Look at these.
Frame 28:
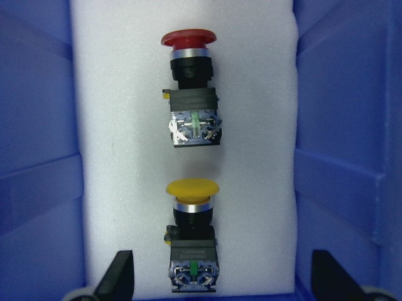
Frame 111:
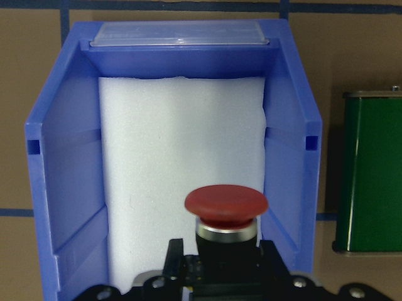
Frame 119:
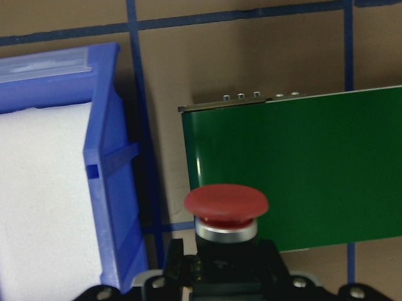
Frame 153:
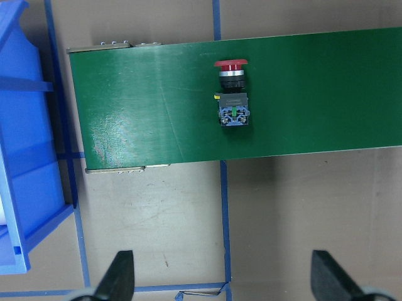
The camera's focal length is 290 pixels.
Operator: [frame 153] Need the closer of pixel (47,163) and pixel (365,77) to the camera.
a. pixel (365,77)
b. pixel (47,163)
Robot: a. pixel (365,77)
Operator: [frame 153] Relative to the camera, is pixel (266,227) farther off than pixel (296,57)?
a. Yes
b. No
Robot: a. Yes
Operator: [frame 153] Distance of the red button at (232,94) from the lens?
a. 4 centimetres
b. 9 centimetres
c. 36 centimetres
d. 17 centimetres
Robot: c. 36 centimetres
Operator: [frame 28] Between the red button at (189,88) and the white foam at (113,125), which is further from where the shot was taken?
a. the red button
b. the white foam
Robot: b. the white foam
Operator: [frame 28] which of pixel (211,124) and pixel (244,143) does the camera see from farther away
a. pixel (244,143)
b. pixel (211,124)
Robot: a. pixel (244,143)
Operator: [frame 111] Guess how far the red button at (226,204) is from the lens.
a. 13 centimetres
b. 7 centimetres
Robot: a. 13 centimetres
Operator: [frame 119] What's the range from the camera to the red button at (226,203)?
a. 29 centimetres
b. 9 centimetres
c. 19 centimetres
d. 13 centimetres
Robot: d. 13 centimetres
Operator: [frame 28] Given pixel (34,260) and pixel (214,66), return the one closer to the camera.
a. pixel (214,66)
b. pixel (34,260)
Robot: b. pixel (34,260)
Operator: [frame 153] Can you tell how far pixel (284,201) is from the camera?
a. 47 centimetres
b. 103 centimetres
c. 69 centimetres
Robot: a. 47 centimetres
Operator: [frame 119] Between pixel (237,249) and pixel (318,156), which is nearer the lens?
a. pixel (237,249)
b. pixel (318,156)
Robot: a. pixel (237,249)
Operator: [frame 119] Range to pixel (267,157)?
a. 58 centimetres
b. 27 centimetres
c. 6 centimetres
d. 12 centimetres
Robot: b. 27 centimetres
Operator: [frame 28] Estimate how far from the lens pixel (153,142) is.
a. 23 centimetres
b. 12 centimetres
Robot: a. 23 centimetres
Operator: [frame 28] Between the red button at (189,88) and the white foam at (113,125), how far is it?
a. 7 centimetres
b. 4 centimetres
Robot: a. 7 centimetres
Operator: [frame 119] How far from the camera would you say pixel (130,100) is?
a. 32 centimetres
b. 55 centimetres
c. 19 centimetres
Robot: a. 32 centimetres
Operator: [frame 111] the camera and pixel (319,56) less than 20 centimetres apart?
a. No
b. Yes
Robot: a. No
